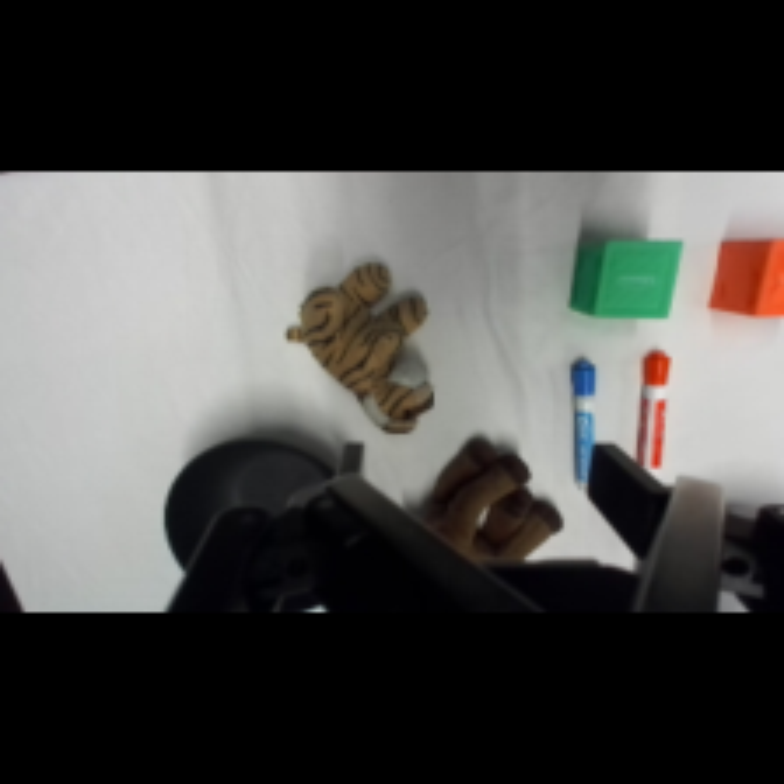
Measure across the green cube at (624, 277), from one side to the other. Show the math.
Actual size: about 5.6 cm
Edge pixels: (622, 315), (628, 238)
Apparent size = sqrt((628 - 622)^2 + (315 - 238)^2) = 77 px
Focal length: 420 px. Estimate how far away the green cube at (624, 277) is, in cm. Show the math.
Distance = focal length * actual size / apparent size = 420 * 5.6 / 77 = 30.5 cm
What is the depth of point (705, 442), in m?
0.405
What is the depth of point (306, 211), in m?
0.361
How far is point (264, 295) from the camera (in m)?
0.381
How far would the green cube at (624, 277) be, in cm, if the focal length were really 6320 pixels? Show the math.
Distance = focal length * actual size / apparent size = 6320 * 5.6 / 77 = 459.6 cm
